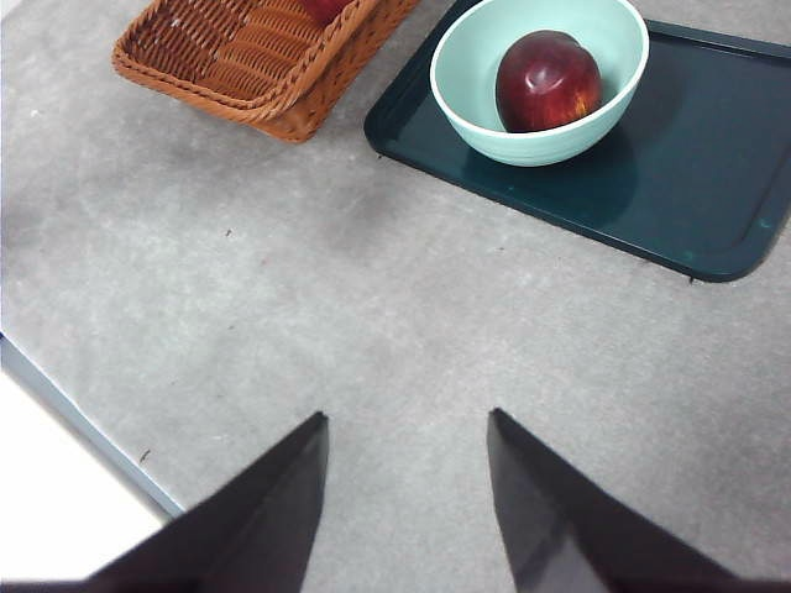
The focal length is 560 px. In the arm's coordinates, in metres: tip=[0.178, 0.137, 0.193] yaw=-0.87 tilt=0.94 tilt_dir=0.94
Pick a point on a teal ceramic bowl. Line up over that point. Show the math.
Teal ceramic bowl: at (608, 27)
Where the gripper would land: (519, 535)
Gap right in the image: about 0.087 m
Gap up in the image: about 0.268 m
Image right, in the arm's axes = (cos(yaw), sin(yaw)) = (cos(-0.87), sin(-0.87)) = (0.645, -0.764)
Image up, in the arm's axes = (-sin(yaw), cos(yaw)) = (0.764, 0.645)
Move = gap right * image right + gap up * image up = 0.087 * (0.645, -0.764) + 0.268 * (0.764, 0.645) = (0.261, 0.106) m
New position = tip + move = (0.178, 0.137) + (0.261, 0.106) = (0.439, 0.243) m
Length of the move = sqrt(0.261^2 + 0.106^2) = 0.282 m
Lined up before moving (within 0.02 m)? 0.282 >= 0.02, so no
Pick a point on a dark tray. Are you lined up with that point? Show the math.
Dark tray: at (685, 188)
Where the gripper would land: (519, 535)
Gap right in the image: about 0.112 m
Gap up in the image: about 0.176 m
Image right, in the arm's axes = (cos(yaw), sin(yaw)) = (cos(-0.87), sin(-0.87)) = (0.645, -0.764)
Image up, in the arm's axes = (-sin(yaw), cos(yaw)) = (0.764, 0.645)
Move = gap right * image right + gap up * image up = 0.112 * (0.645, -0.764) + 0.176 * (0.764, 0.645) = (0.207, 0.028) m
New position = tip + move = (0.178, 0.137) + (0.207, 0.028) = (0.385, 0.165) m
Length of the move = sqrt(0.207^2 + 0.028^2) = 0.209 m
Lined up (within 0.02 m)? 0.209 >= 0.02, so no
